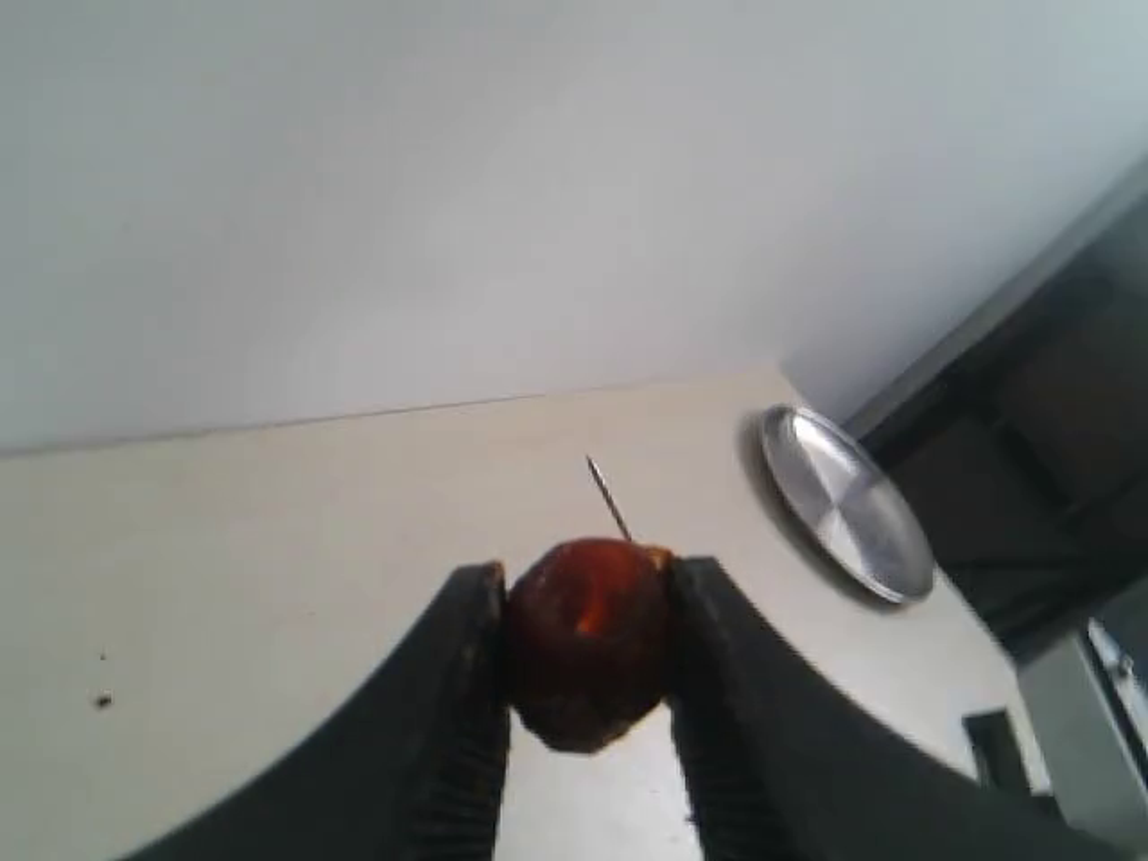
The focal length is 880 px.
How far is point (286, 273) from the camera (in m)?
0.358
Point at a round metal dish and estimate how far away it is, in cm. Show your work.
Pixel: (845, 528)
Endpoints: (768, 409), (922, 596)
Apparent span = √((922 - 768)² + (596 - 409)²) = 242 px
Actual span ≈ 21.5 cm
Distance = focal length · actual span / apparent span = 880 · 21.5 / 242 = 78.2 cm
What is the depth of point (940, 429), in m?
3.058
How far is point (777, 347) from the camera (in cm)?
90.5
